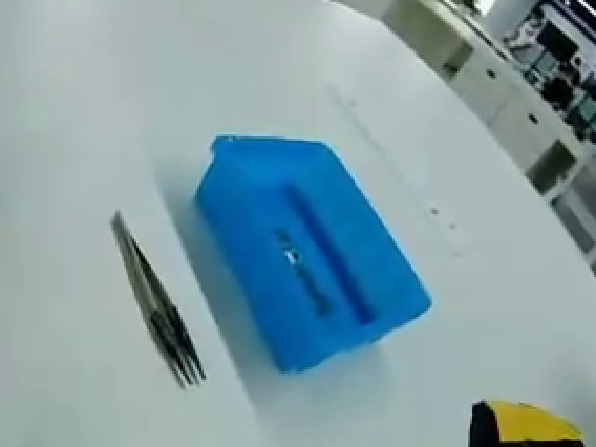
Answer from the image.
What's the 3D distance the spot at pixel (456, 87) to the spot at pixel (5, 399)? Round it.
290 centimeters
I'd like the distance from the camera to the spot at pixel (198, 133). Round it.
38 centimeters or so.
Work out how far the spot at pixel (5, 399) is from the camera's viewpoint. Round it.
Somewhere near 17 centimeters.
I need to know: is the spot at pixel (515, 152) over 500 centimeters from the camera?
Nope.
